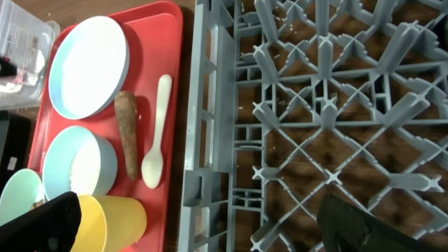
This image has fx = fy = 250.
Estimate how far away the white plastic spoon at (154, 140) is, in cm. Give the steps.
Real span: about 15.7 cm
Opposite edges: (149, 187), (163, 75)
Span in pixels = sqrt((163 - 149)^2 + (187 - 75)^2) = 113 px
Distance = focal length * real span / span in pixels = 250 * 15.7 / 113 = 34.7 cm
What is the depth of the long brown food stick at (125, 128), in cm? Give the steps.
Real span: about 11.4 cm
Opposite edges: (125, 91), (126, 172)
Span in pixels = sqrt((126 - 125)^2 + (172 - 91)^2) = 81 px
Distance = focal length * real span / span in pixels = 250 * 11.4 / 81 = 35.2 cm
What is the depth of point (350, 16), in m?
0.271
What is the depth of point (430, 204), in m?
0.195
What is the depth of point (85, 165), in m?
0.387
